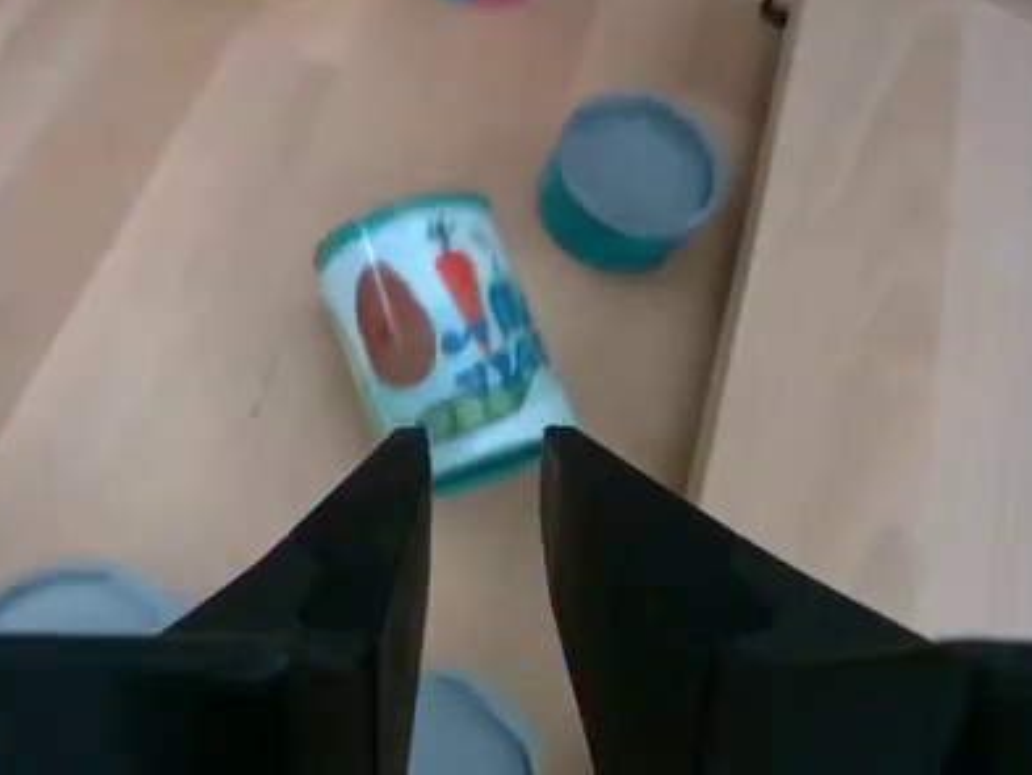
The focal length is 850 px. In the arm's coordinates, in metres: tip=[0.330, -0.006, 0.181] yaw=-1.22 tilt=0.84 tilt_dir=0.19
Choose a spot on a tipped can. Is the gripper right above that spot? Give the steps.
Tipped can: pixel (447, 334)
Going straight down, the gripper lands at: (333, 632)
Offset right in the picture ≈ 0.024 m
Offset up in the picture ≈ 0.075 m
Picture right, in the arm's axes = (cos(yaw), sin(yaw)) = (cos(-1.22), sin(-1.22)) = (0.344, -0.939)
Picture up, in the arm's axes = (-sin(yaw), cos(yaw)) = (0.939, 0.344)
Move = offset right × picture right + offset up × picture up = 0.024 × (0.344, -0.939) + 0.075 × (0.939, 0.344) = (0.079, 0.003) m
Target = tip + move = (0.330, -0.006) + (0.079, 0.003) = (0.409, -0.003) m
Length of the move = √(0.079² + 0.003²) = 0.079 m
Lined up (within 0.02 m)? 0.079 ≥ 0.02, so no
